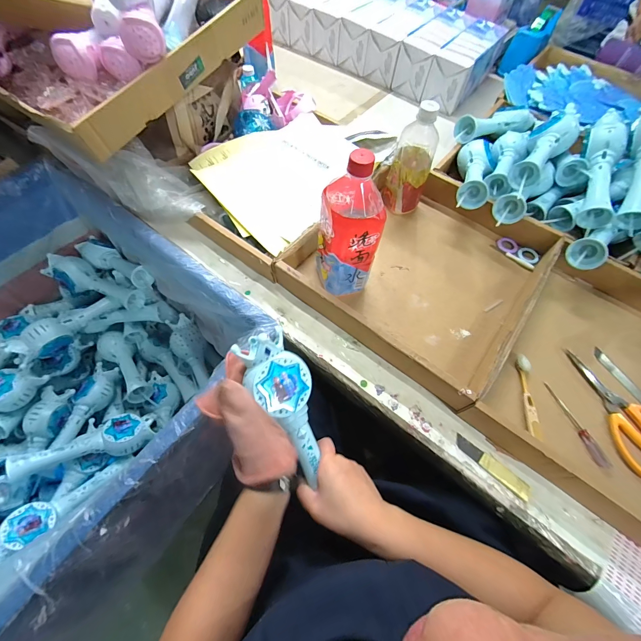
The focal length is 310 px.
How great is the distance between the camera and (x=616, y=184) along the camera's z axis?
0.552 metres

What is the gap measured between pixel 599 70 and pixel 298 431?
118.1cm

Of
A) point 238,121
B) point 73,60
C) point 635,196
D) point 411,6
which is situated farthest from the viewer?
point 411,6

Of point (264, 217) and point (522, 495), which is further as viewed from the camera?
point (264, 217)

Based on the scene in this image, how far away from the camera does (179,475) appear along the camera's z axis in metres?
0.434

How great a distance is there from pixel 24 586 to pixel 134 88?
23.86 inches

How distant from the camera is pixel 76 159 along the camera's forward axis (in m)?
0.502

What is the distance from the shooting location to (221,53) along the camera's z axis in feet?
1.675

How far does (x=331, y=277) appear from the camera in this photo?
47.5 cm

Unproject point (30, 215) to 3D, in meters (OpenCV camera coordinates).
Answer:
(-0.588, -0.213, 0.633)

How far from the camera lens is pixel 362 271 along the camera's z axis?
0.472 metres

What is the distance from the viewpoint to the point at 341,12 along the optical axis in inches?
31.14

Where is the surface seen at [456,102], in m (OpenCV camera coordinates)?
(0.336, -0.538, 0.770)

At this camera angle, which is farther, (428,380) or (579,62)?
(579,62)

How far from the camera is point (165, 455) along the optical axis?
1.238 feet

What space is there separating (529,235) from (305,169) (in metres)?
0.430

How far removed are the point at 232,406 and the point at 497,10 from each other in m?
1.132

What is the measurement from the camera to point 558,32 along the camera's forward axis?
1.530 m

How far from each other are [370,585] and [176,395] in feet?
1.980

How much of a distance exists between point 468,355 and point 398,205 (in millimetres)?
308

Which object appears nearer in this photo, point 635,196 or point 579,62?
point 635,196

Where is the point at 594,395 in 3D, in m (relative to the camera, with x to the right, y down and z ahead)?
(0.401, 0.109, 0.456)

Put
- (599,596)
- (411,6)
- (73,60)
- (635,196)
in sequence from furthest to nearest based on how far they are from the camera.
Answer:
(411,6) > (635,196) > (73,60) > (599,596)
